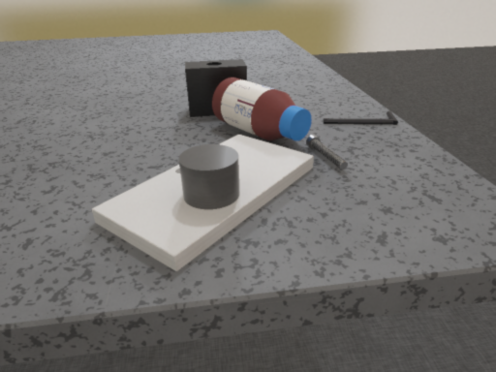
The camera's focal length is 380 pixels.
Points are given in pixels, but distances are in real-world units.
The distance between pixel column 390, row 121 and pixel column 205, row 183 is 253 millimeters.
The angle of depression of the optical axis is 30°.
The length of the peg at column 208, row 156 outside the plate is 30 millimeters.
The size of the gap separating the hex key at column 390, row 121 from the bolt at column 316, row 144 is 58 millimeters.
